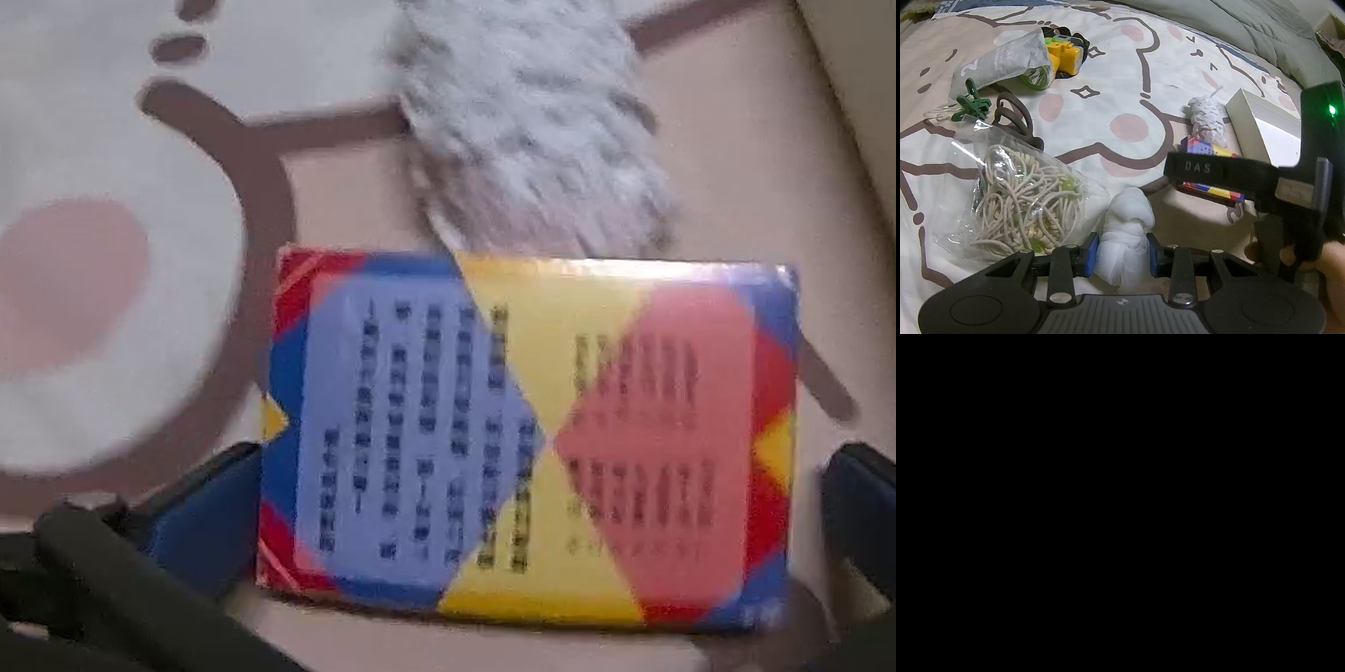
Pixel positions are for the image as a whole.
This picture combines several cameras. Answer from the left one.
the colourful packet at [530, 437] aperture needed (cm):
5.5
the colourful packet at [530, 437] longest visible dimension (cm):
8.0
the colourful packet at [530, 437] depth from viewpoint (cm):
12.3
